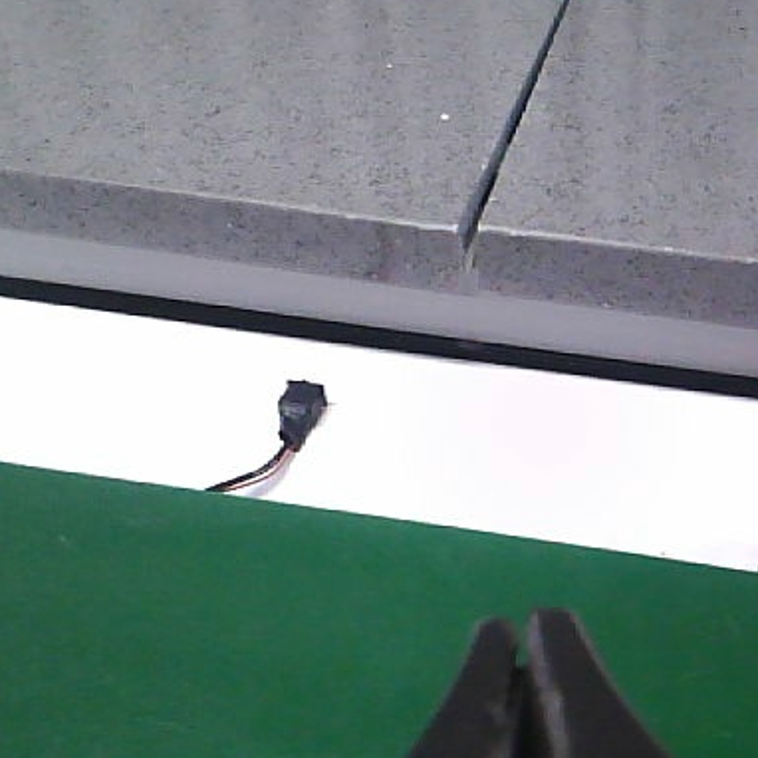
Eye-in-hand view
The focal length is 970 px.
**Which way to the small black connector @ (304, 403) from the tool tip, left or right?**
It's left for the small black connector @ (304, 403).

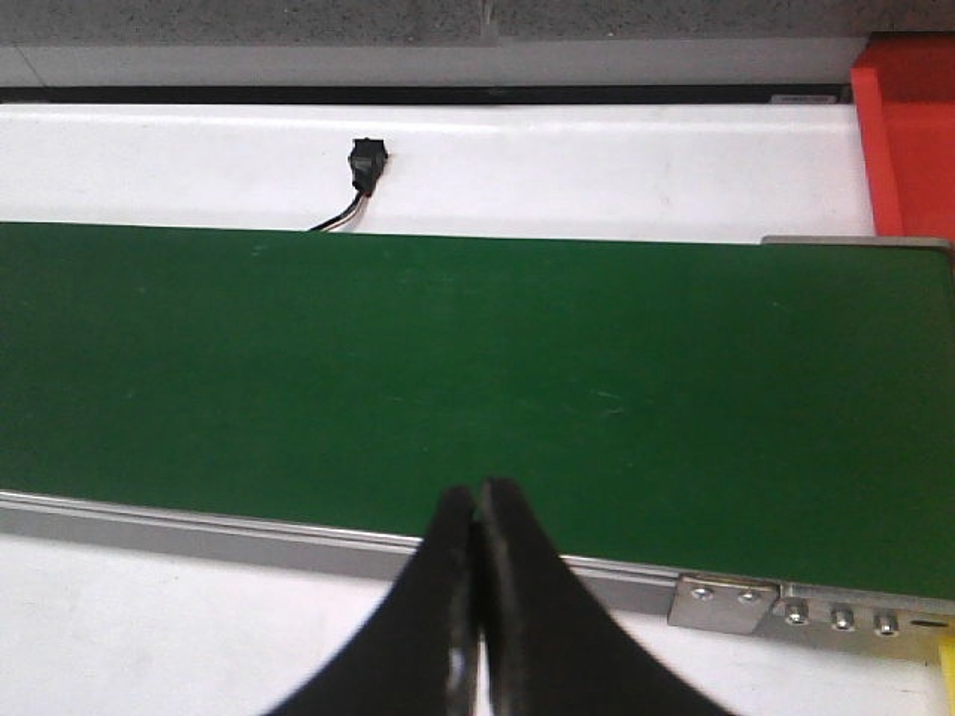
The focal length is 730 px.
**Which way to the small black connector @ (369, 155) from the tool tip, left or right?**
It's left for the small black connector @ (369, 155).

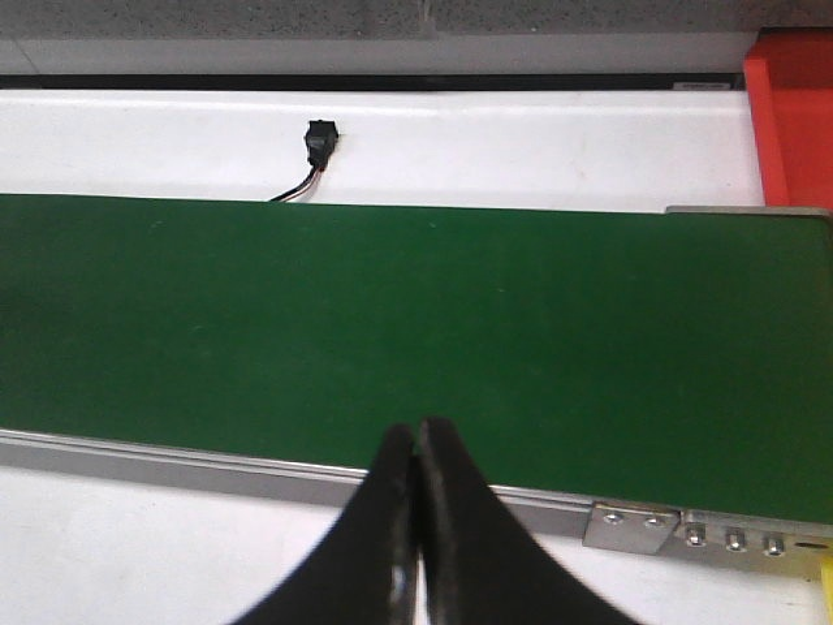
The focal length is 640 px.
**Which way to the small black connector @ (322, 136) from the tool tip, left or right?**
It's left for the small black connector @ (322, 136).

